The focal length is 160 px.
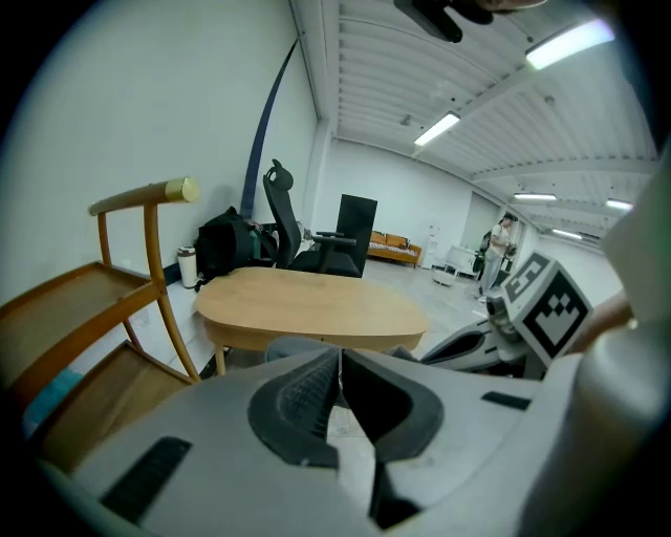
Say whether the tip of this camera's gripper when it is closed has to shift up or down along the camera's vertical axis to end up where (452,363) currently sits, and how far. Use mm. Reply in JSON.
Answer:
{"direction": "down", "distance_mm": 47}

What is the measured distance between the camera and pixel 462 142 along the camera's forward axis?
213.4cm

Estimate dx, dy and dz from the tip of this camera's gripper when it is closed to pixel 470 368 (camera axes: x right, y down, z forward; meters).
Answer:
(0.122, 0.045, 0.001)

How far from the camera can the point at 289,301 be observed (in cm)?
59.1

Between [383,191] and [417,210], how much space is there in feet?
3.39

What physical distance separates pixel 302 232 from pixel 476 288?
153.27 inches

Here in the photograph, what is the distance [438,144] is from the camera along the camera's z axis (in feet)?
8.43

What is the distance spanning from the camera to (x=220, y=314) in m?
0.43

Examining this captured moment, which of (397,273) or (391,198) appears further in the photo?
(391,198)

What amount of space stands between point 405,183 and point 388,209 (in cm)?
82.1

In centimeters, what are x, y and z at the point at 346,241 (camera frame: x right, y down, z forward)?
(5.5, -14.9, 87.3)

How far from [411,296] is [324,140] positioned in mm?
3044

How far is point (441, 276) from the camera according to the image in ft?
9.34

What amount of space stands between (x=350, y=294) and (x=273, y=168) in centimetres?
97.5

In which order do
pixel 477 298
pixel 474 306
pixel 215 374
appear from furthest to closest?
1. pixel 477 298
2. pixel 474 306
3. pixel 215 374

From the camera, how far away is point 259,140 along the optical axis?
3.143 ft

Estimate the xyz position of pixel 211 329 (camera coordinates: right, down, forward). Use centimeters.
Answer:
(-42.4, 20.8, 43.2)

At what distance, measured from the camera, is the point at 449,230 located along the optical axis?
3804mm

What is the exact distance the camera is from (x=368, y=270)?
9.406ft

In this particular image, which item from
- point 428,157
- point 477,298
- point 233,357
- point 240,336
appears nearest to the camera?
point 240,336

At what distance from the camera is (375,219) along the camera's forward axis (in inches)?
147.18

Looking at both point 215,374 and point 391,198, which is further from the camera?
point 391,198

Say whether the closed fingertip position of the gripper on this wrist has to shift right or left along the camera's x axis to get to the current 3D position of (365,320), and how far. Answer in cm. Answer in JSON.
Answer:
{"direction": "right", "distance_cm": 9.8}

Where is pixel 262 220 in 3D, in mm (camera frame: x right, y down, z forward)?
(-686, -442, 1353)

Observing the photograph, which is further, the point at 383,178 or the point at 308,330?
the point at 383,178

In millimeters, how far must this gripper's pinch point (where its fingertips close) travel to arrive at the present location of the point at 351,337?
403

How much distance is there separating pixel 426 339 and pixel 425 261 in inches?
127.53
